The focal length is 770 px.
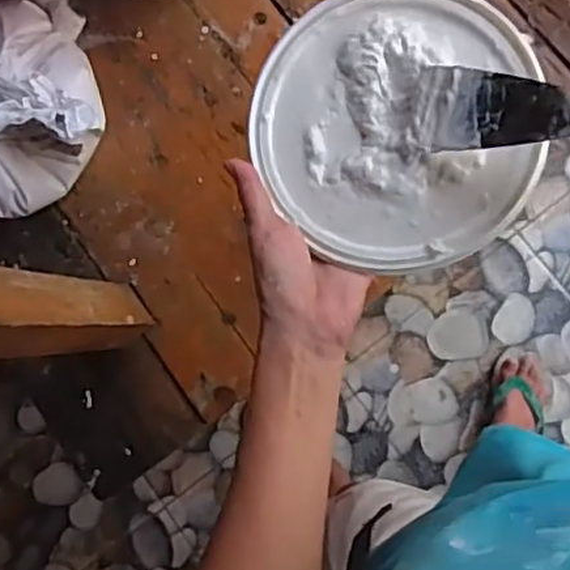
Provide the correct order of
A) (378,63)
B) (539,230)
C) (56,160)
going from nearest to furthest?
(378,63) → (56,160) → (539,230)

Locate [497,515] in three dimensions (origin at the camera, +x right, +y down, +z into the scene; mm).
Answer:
(105, 113, 390)

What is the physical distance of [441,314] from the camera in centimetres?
136.2

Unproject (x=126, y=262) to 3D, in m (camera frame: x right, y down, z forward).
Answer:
(-0.144, -0.022, 0.701)

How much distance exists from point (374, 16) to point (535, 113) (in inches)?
5.05

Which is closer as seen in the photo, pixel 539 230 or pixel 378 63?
pixel 378 63

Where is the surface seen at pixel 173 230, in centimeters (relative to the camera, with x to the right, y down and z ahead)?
(-10.1, -5.0, 69.7)

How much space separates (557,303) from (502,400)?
19.7cm

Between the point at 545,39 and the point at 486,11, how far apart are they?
0.757 ft

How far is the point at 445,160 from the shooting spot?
0.455m

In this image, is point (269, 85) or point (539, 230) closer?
point (269, 85)

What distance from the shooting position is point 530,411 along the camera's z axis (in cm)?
128.0

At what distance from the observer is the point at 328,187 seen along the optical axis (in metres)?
0.472

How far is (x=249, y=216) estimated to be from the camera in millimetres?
467

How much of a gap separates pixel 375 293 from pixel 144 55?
2.479 ft

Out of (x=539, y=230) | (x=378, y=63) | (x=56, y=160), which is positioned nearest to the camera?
(x=378, y=63)

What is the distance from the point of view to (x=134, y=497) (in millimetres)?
1446

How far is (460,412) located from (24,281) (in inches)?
39.09

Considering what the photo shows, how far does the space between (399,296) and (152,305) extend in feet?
2.461

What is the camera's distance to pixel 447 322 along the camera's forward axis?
1.360m

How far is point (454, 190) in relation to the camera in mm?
456

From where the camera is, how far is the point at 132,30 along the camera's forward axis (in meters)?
0.712
